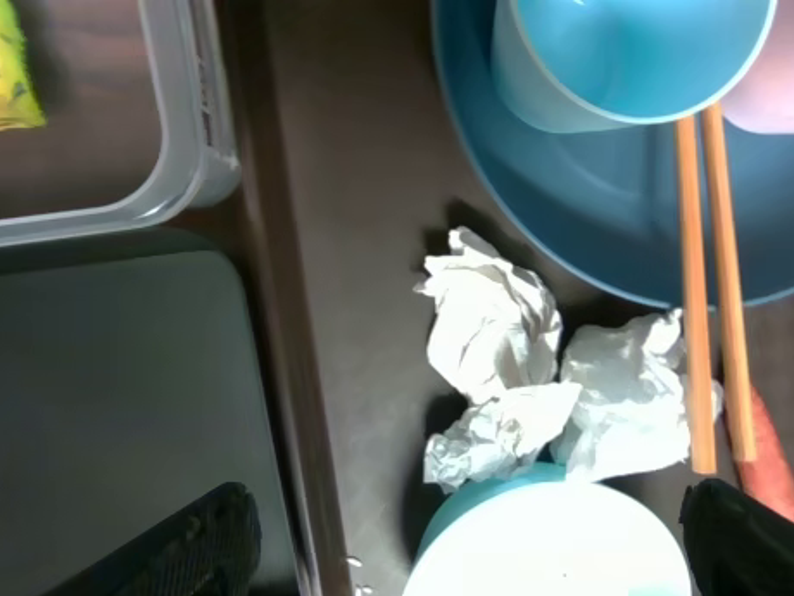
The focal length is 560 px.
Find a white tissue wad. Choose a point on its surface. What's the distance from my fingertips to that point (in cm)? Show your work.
Where the fingertips would meet: pixel (461, 510), depth ≈ 9.5 cm
White tissue wad: pixel (499, 322), depth ≈ 22.0 cm
Forward = object depth - fingertip depth = 22.0 - 9.5 = 12.5 cm
Right of the fingertips ≈ 1.4 cm
Down from the fingertips ≈ -3.0 cm
Straight-line distance = sqrt(forward^2 + right^2 + down^2) = sqrt(12.5^2 + 1.4^2 + (-3.0)^2) = 12.9 cm
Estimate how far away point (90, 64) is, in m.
0.21
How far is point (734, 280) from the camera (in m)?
0.20
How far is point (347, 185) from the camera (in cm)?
23.0
